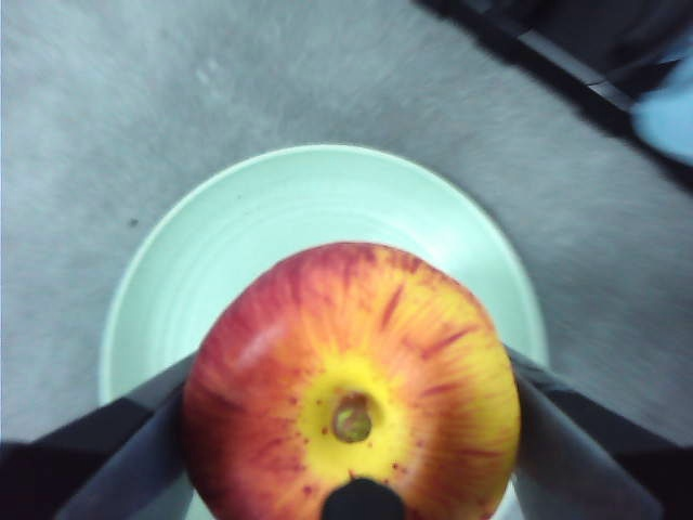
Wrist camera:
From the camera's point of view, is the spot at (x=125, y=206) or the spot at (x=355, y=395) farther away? The spot at (x=125, y=206), it's more distant.
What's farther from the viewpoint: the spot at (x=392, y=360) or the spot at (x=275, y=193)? That's the spot at (x=275, y=193).
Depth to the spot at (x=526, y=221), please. About 25.2 centimetres.
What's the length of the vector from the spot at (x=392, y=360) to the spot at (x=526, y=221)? About 18.8 centimetres.
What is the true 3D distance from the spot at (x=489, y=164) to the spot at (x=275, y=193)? 11.6 centimetres or so.
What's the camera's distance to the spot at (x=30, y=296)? I'd estimate 27.0 centimetres.
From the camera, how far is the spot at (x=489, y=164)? It's roughly 26.1 centimetres from the lens.
